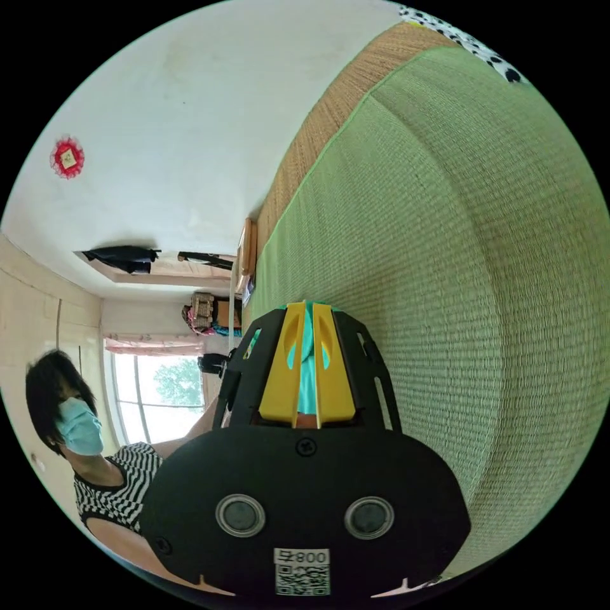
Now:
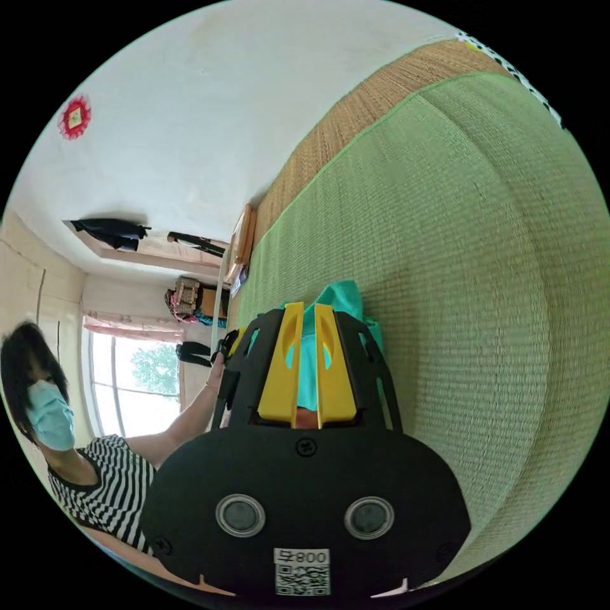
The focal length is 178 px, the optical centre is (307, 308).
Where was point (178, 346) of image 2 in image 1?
[200, 359]
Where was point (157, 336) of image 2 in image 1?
[178, 351]
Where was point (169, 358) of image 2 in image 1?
[191, 372]
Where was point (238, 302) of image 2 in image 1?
[249, 310]
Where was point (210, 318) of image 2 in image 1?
[226, 328]
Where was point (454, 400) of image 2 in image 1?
[412, 376]
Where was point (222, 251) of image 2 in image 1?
[231, 264]
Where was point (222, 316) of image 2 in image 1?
[238, 325]
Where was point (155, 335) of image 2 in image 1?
[176, 350]
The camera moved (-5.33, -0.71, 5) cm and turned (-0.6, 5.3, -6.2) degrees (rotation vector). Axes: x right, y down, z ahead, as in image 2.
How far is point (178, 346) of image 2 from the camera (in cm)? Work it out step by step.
Match in image 1: (200, 359)
Lens distortion: too large to triangulate
Estimated depth ≈ 271.7 cm
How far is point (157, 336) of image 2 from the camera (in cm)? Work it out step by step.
Match in image 1: (178, 351)
Lens distortion: too large to triangulate
Estimated depth ≈ 249.8 cm
